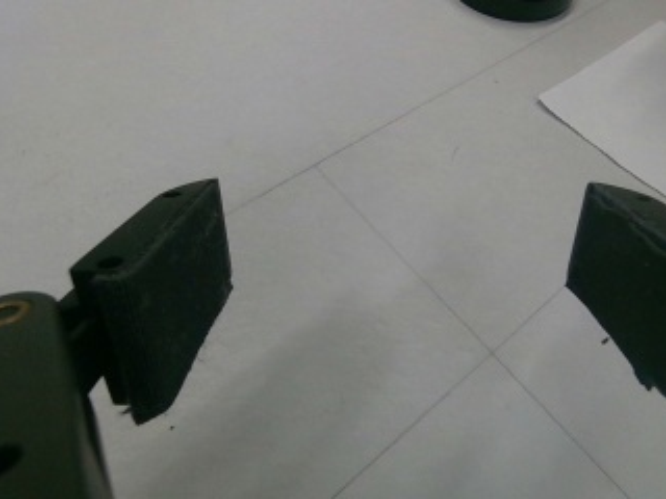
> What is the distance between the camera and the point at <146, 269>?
I'd say 7.3 centimeters.
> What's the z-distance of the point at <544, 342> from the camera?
Estimated at 13.7 centimeters.
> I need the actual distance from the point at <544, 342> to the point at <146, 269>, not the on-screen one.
Best guess: 11.8 centimeters.
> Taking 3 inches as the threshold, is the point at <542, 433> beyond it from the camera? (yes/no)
yes
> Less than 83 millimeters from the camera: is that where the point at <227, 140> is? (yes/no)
no
